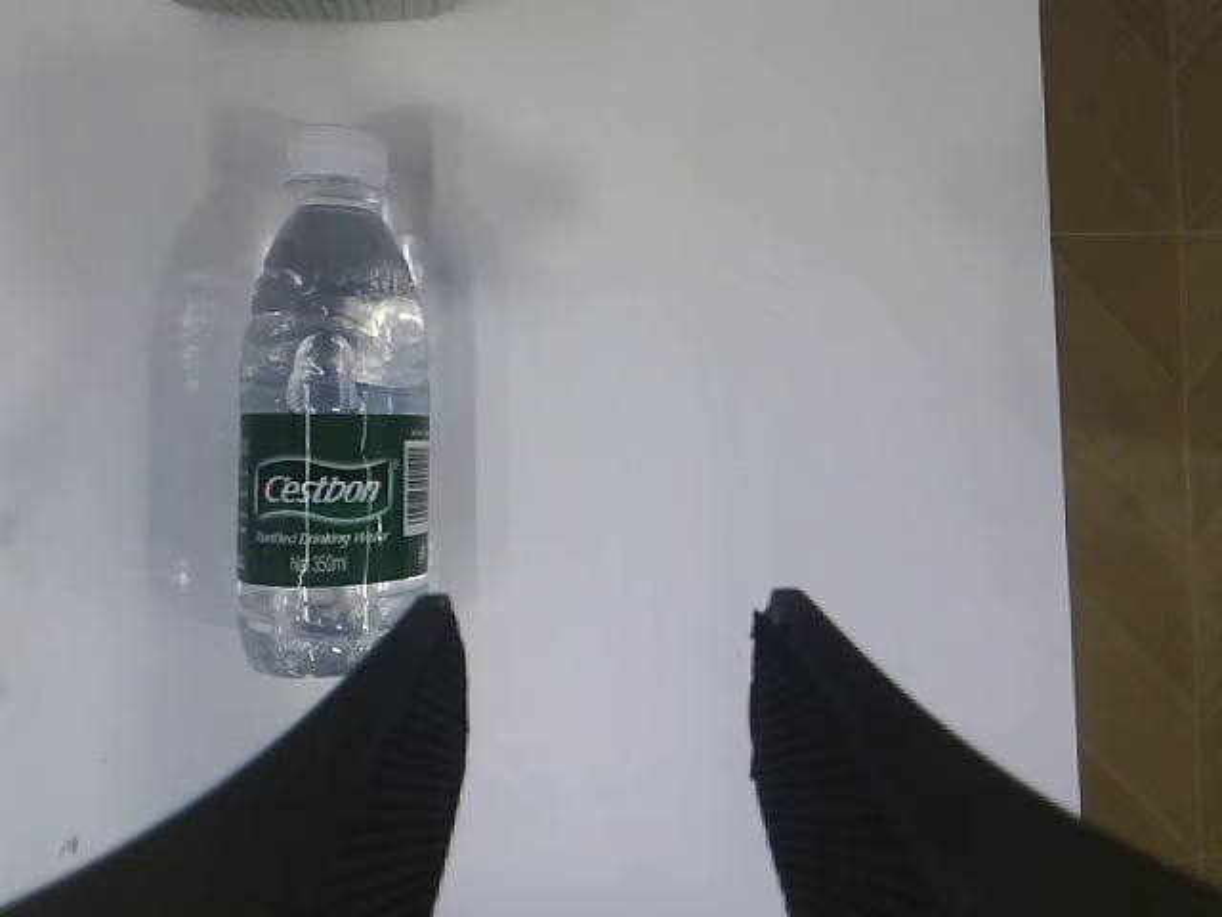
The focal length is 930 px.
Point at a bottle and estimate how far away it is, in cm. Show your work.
Position in the image: (333, 501)
Opposite edges: (334, 127), (334, 675)
Span in pixels = 675 - 127 = 548 px
Actual span: about 17.7 cm
Depth = focal length * actual span / span in pixels = 930 * 17.7 / 548 = 30.0 cm
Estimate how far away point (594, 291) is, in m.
0.36
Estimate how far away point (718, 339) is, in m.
0.37
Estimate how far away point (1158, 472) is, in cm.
119.9
